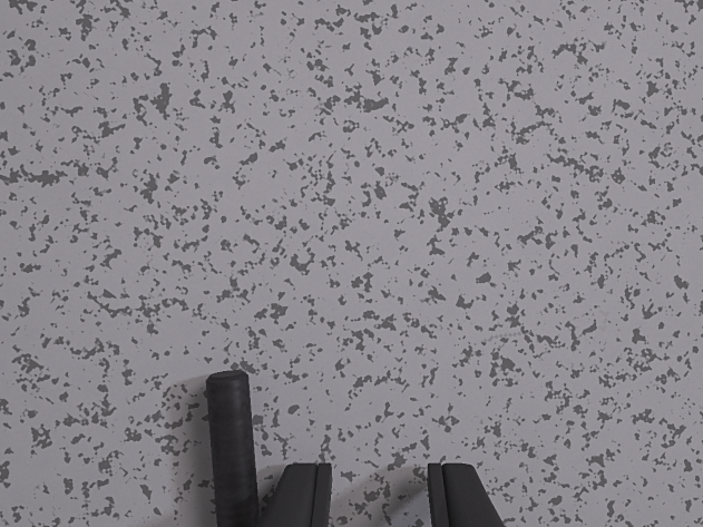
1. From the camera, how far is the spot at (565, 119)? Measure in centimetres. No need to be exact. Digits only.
10
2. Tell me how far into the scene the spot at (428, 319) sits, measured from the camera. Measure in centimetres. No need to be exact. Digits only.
10
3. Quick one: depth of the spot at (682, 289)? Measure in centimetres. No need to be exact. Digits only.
10
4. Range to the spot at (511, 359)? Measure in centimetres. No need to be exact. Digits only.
10
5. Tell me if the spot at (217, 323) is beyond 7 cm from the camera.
yep
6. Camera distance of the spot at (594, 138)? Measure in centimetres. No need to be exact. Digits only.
10
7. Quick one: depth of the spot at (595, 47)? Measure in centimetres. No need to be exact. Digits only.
10
